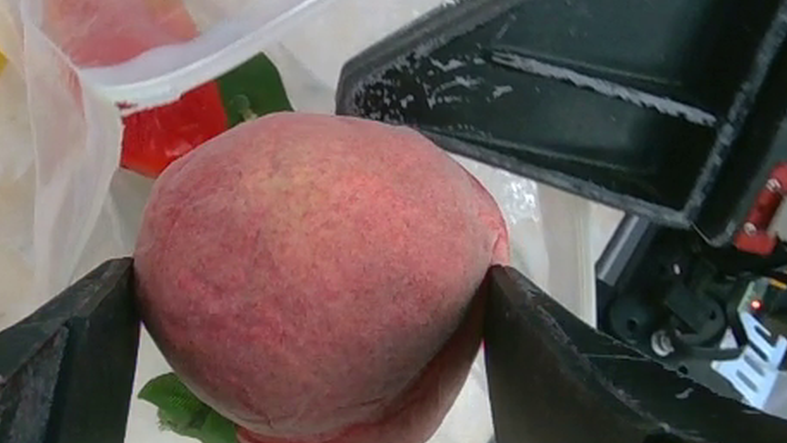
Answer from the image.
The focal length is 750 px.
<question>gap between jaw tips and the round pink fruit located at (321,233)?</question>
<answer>2.9 centimeters away.</answer>
